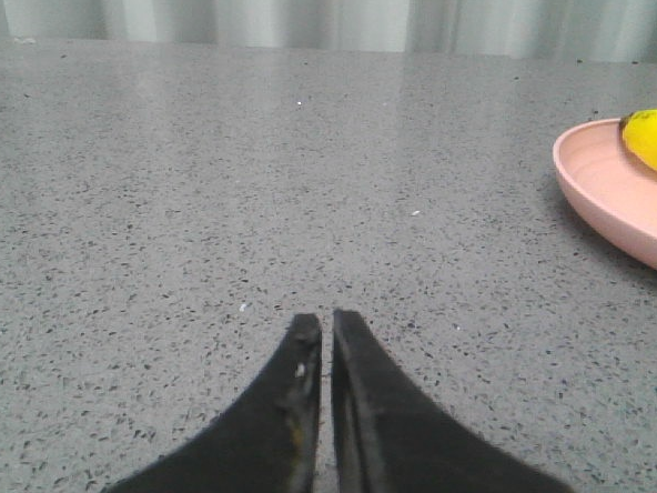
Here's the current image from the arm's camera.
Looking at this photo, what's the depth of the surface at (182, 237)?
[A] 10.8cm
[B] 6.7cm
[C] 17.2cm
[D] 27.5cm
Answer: [D]
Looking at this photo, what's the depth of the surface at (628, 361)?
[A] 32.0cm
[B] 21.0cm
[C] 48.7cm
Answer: [B]
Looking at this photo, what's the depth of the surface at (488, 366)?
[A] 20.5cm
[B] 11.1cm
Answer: [A]
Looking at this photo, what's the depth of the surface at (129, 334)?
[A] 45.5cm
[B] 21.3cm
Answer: [B]
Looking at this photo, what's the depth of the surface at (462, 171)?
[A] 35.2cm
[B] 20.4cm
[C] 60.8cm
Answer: [A]
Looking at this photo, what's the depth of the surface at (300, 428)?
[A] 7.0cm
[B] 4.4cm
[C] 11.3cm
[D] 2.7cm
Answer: [A]
